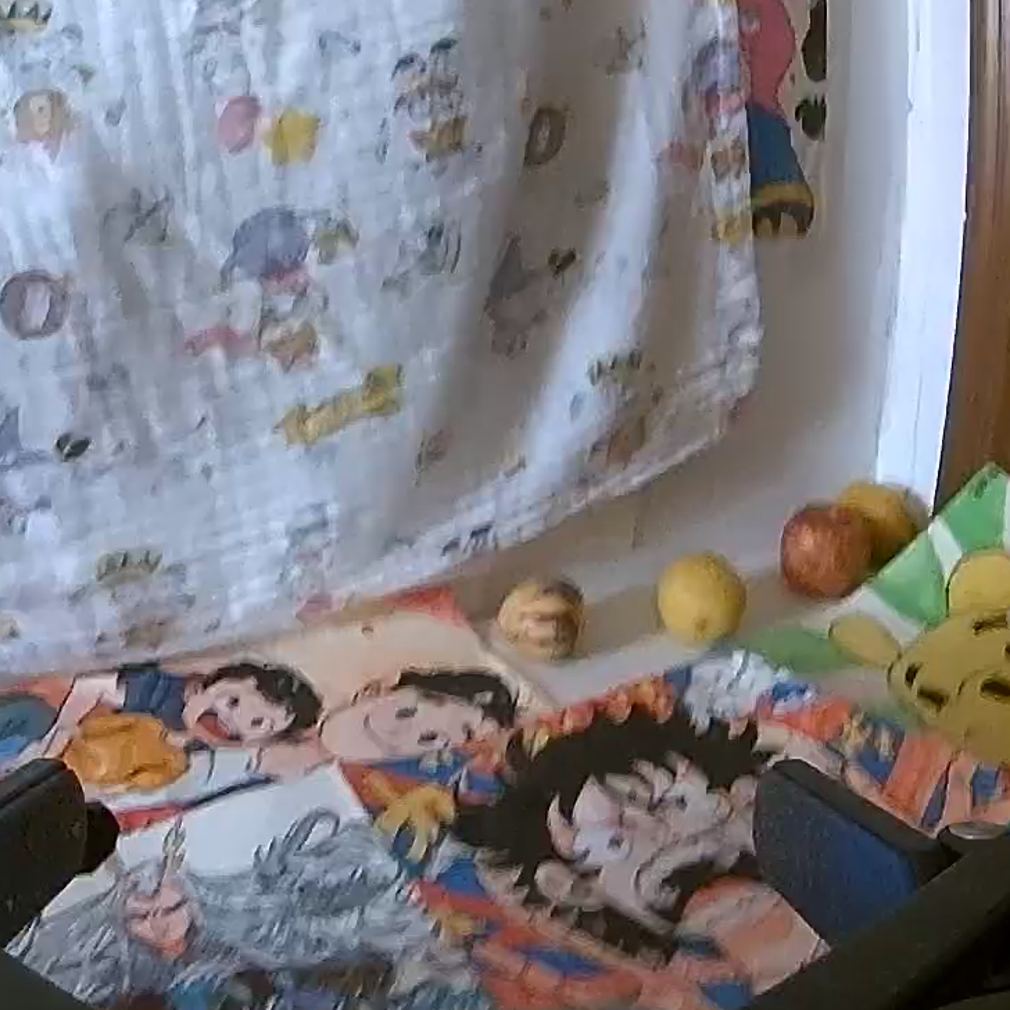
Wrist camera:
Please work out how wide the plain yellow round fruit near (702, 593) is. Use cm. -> Approx. 6 centimetres
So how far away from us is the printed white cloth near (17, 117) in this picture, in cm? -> Approx. 45 centimetres
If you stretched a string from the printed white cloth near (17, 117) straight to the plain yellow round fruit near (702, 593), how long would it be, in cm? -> Approx. 47 centimetres
